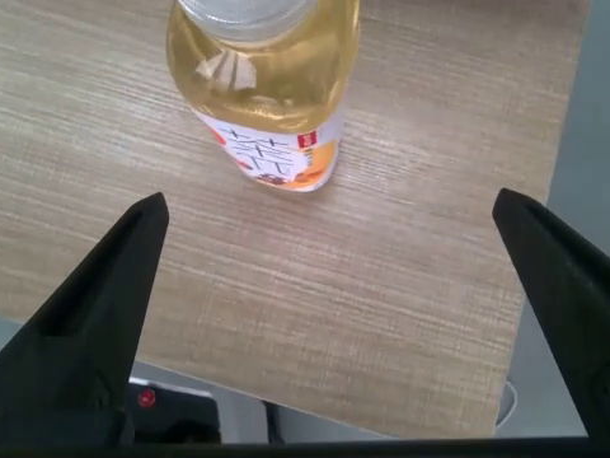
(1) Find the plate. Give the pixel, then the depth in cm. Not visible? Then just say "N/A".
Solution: N/A
